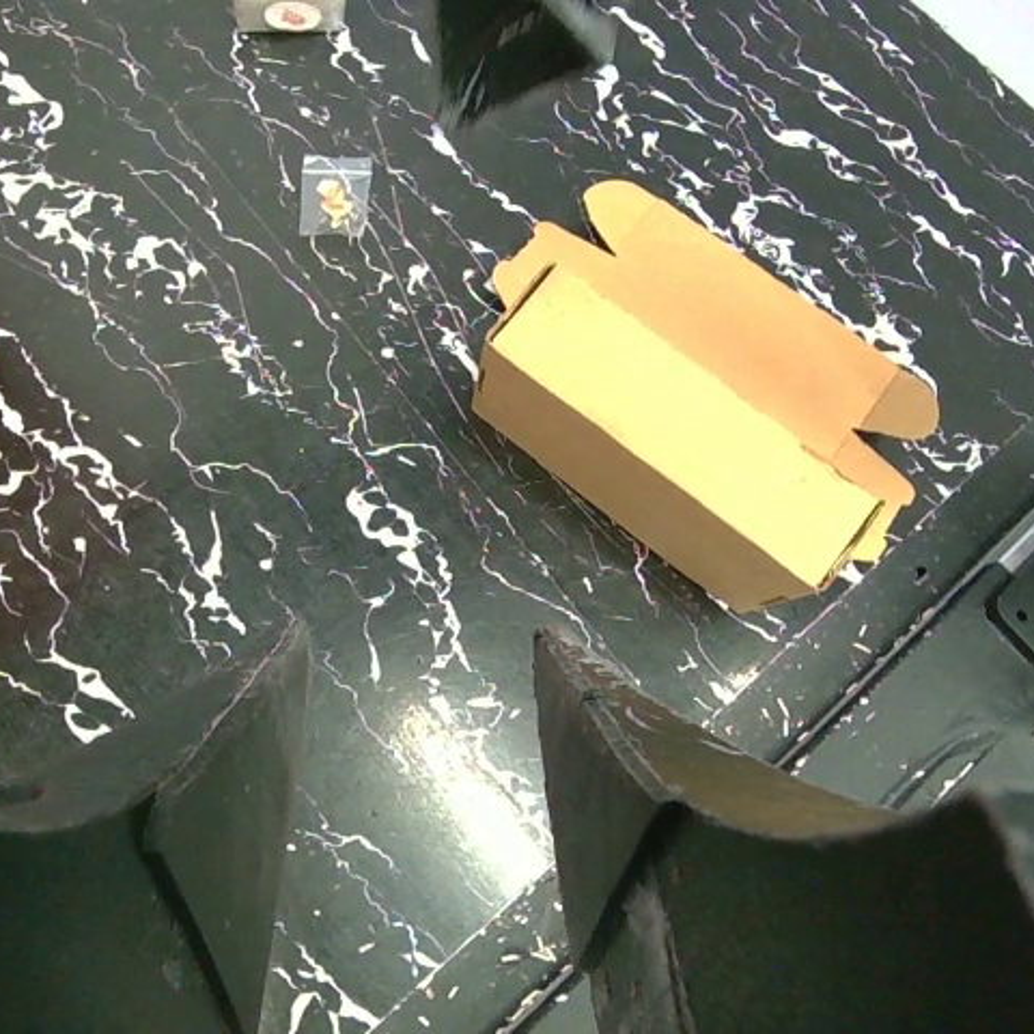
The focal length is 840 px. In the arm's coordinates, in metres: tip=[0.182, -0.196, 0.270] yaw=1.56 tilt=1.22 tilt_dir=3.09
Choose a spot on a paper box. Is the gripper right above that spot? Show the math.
Paper box: at (686, 421)
Going straight down, the gripper lands at: (353, 759)
Error right in the image ~ 0.133 m
Error up in the image ~ 0.136 m
Image right, in the arm's axes = (cos(yaw), sin(yaw)) = (cos(1.56), sin(1.56)) = (0.011, 1.000)
Image up, in the arm's axes = (-sin(yaw), cos(yaw)) = (-1.000, 0.011)
Move = error right * image right + error up * image up = 0.133 * (0.011, 1.000) + 0.136 * (-1.000, 0.011) = (-0.135, 0.134) m
New position = tip + move = (0.182, -0.196) + (-0.135, 0.134) = (0.047, -0.062) m
Distance to move = sqrt((-0.135)**2 + 0.134**2) = 0.190 m
Lined up (within 0.02 m)? 0.190 >= 0.02, so no
